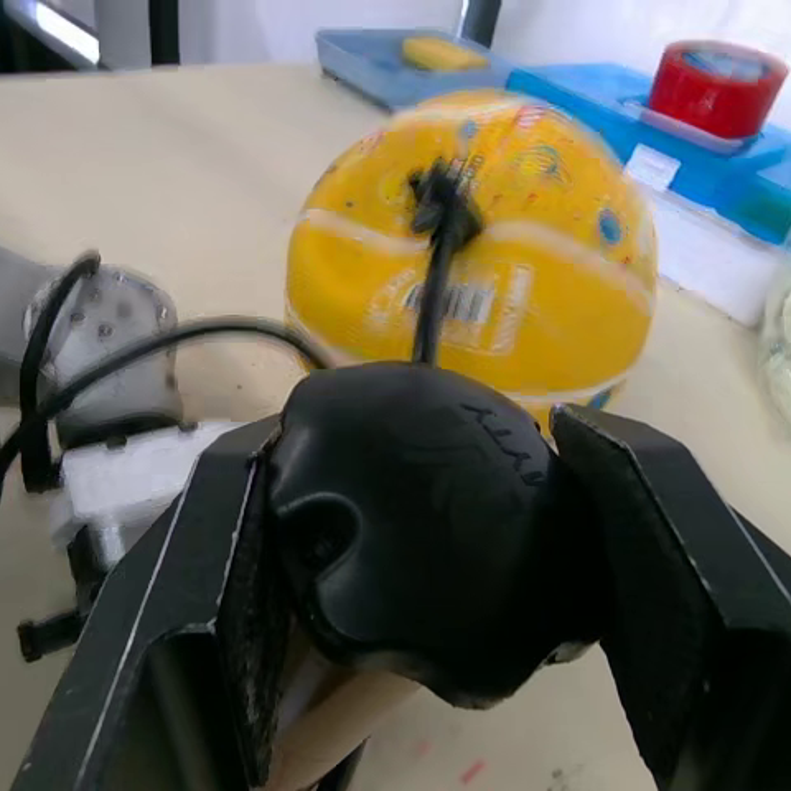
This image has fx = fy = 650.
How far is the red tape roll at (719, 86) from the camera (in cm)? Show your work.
Physical size ≈ 8.9 cm
Edge pixels: (661, 63), (770, 106)
Size in pixels = √((770 - 661)² + (106 - 63)²) = 117 px
Distance from the camera = focal length · physical size / size in pixels = 650 · 8.9 / 117 = 49.4 cm
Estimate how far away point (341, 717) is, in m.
0.093
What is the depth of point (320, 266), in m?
0.249
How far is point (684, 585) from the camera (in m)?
0.060
